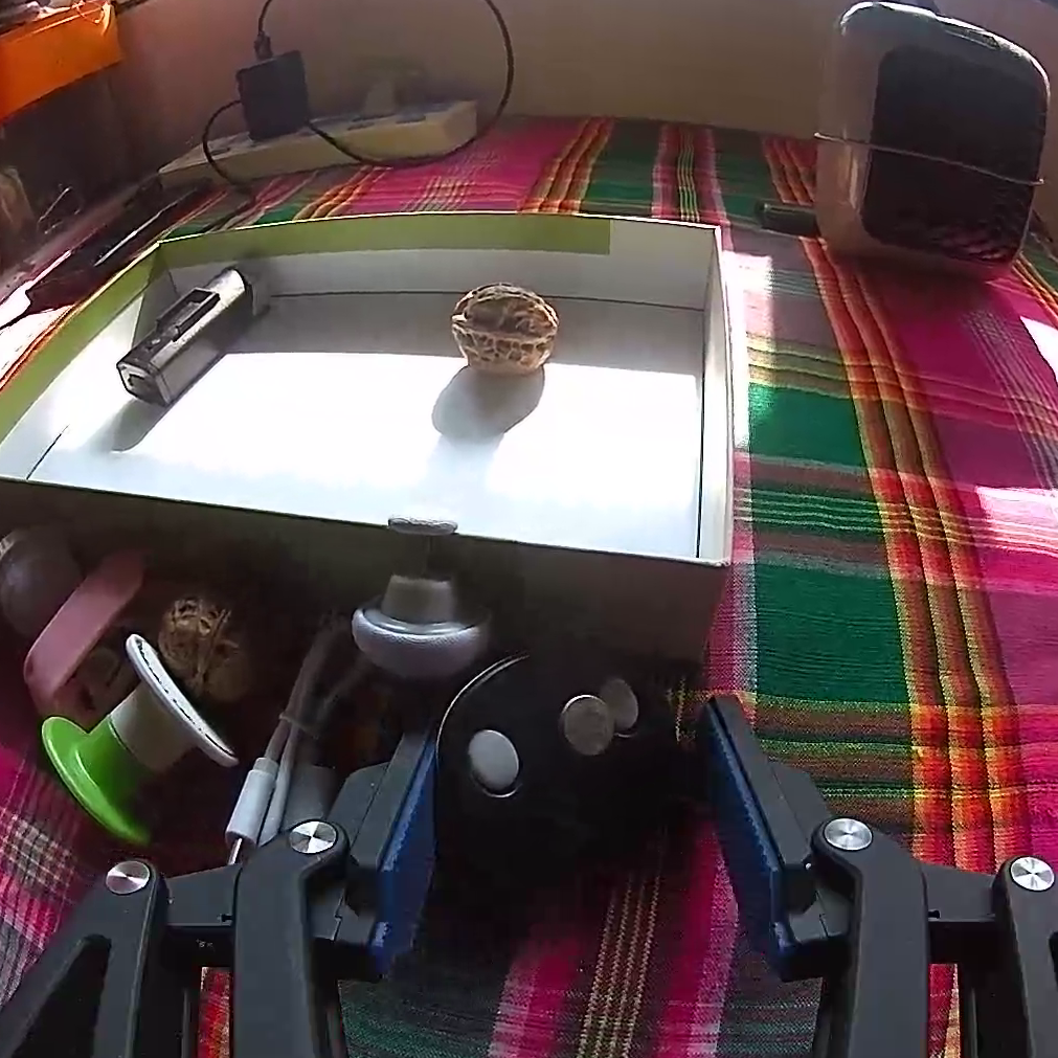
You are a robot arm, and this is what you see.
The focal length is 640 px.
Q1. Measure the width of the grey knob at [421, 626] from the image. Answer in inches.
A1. 0.7 in.

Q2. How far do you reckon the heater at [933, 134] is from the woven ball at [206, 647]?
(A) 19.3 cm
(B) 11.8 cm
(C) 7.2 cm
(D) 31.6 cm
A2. D

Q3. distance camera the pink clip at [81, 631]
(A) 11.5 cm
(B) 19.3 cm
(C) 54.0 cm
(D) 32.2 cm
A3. A

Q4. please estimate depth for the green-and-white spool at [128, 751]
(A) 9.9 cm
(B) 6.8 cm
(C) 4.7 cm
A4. A

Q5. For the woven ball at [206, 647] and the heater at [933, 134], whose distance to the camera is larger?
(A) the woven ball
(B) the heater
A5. B

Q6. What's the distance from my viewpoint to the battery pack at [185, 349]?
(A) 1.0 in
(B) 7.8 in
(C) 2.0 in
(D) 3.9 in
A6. B

